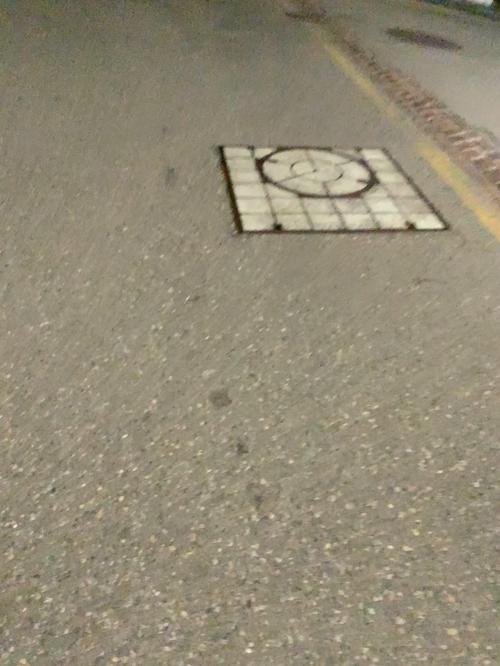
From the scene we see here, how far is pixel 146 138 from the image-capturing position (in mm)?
3664

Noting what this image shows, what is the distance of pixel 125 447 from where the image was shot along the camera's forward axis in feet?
5.49

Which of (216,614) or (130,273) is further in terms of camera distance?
(130,273)

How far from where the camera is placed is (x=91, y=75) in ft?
15.8

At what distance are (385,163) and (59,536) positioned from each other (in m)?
3.00

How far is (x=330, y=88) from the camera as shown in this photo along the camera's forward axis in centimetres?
493

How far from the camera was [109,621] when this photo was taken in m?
1.28

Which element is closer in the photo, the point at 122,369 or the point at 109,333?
the point at 122,369

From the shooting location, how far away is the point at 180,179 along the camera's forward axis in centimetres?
318

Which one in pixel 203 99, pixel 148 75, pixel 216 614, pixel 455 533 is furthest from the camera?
pixel 148 75

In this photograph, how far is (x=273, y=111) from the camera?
432cm

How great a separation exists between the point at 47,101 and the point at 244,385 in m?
3.28

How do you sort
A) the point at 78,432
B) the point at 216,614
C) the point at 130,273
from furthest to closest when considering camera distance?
1. the point at 130,273
2. the point at 78,432
3. the point at 216,614

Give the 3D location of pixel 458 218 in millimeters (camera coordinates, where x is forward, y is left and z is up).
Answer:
(3045, -1151, 590)

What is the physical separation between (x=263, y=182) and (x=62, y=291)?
56.4 inches

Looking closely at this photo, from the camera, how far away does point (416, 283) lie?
251 cm

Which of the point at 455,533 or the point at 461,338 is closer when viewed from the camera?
the point at 455,533

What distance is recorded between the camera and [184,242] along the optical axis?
264cm

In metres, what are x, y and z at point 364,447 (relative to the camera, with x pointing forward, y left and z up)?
(1.75, -0.37, -0.39)

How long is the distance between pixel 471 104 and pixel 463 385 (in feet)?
11.6

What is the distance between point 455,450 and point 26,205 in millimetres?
2296

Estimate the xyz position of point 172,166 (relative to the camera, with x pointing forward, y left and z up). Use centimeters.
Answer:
(331, 46, 95)

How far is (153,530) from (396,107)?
4.19 m
